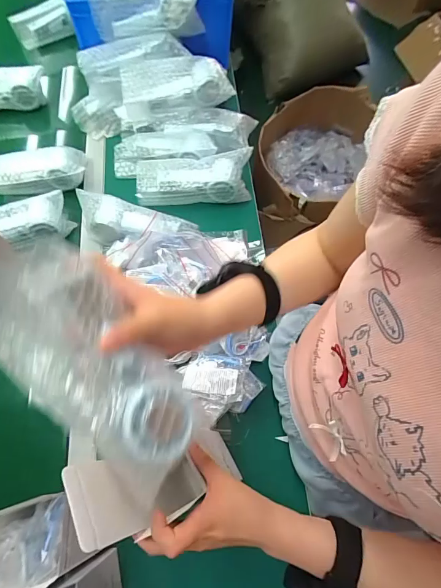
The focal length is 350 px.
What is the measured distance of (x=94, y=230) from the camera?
0.602 m

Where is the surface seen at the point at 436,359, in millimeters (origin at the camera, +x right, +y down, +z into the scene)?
(124, 40, 210)

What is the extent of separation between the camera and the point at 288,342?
498mm

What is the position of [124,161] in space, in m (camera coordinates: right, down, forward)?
(-0.197, -0.261, 0.699)

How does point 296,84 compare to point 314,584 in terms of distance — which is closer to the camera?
point 314,584

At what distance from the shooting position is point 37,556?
31.6cm

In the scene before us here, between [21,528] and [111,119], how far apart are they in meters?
0.732

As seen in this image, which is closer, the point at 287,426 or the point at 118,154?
the point at 287,426

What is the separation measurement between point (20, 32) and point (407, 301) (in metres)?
1.106

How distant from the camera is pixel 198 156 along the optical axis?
0.662 metres

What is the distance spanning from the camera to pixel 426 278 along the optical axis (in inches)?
8.32

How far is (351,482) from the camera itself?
0.348 metres

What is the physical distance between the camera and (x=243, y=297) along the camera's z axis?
1.111 ft

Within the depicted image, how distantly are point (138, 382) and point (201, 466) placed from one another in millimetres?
141

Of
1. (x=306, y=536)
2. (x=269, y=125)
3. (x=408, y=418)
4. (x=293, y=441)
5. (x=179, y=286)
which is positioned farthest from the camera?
(x=269, y=125)

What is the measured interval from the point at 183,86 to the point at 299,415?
625 millimetres

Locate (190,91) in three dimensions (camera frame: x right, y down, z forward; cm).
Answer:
(-6.2, -38.2, 68.7)

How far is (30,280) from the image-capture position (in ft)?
0.752

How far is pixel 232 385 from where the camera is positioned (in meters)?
0.493

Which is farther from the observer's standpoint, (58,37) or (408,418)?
(58,37)

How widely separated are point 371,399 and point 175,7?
73.5 centimetres

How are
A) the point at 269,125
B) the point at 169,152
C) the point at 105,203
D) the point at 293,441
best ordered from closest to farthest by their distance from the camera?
the point at 293,441 → the point at 105,203 → the point at 169,152 → the point at 269,125

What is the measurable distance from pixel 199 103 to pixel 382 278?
60.9cm
